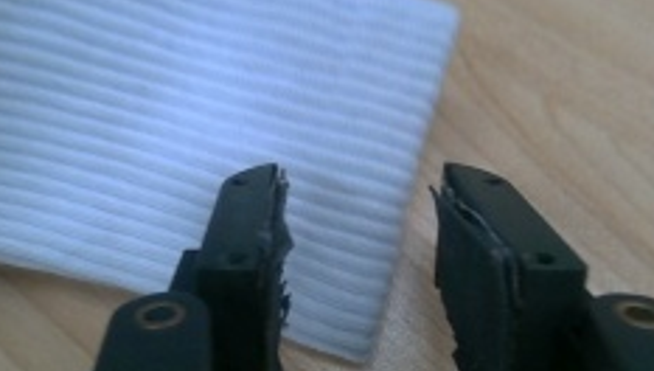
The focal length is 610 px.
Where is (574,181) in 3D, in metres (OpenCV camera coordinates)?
(0.053, -0.001, 0.132)

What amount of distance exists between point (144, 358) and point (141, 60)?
83 mm

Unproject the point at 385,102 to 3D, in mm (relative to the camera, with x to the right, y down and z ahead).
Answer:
(13, -18, 131)

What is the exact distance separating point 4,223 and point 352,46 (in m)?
0.08

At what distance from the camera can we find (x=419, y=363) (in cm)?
11.9

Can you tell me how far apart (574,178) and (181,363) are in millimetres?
100

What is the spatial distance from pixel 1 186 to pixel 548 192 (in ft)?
0.38

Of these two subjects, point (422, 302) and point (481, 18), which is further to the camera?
point (481, 18)

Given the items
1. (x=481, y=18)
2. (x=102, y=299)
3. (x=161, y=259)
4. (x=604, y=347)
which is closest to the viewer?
(x=604, y=347)

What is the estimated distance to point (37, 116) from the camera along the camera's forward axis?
12.5 cm

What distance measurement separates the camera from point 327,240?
0.411 ft

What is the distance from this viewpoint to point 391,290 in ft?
0.41

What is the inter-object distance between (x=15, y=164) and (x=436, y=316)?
0.09 meters

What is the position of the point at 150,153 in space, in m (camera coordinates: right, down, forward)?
(-0.037, -0.007, 0.126)

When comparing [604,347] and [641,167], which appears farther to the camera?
[641,167]

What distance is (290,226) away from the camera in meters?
0.12

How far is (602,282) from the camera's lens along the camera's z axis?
0.12 metres

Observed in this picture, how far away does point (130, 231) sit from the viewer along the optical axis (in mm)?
113

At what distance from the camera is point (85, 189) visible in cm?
12.5

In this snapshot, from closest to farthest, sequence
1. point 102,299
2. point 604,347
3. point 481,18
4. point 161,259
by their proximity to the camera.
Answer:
point 604,347, point 161,259, point 102,299, point 481,18

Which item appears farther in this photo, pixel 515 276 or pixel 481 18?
pixel 481 18

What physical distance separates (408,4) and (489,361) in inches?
3.34

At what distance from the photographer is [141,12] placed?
128 mm
